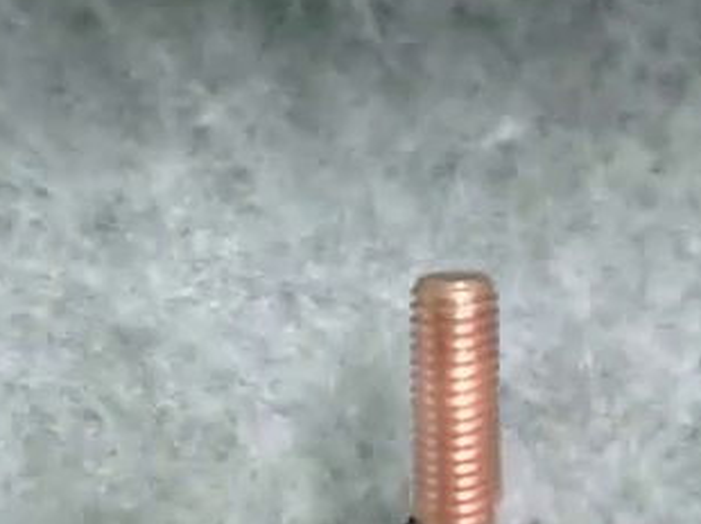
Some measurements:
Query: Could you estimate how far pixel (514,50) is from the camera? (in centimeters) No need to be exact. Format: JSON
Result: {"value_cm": 15}
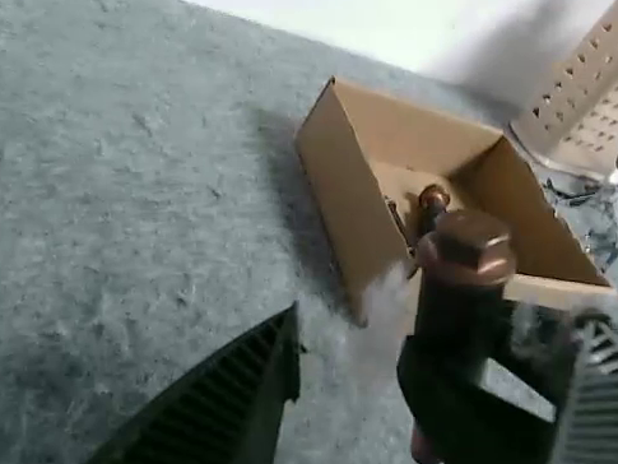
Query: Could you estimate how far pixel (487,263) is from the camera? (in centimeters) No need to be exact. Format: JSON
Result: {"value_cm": 11}
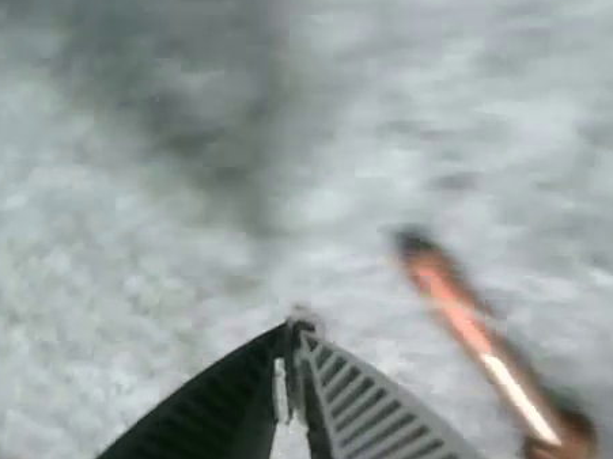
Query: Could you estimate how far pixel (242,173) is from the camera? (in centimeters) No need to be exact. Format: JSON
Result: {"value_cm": 13}
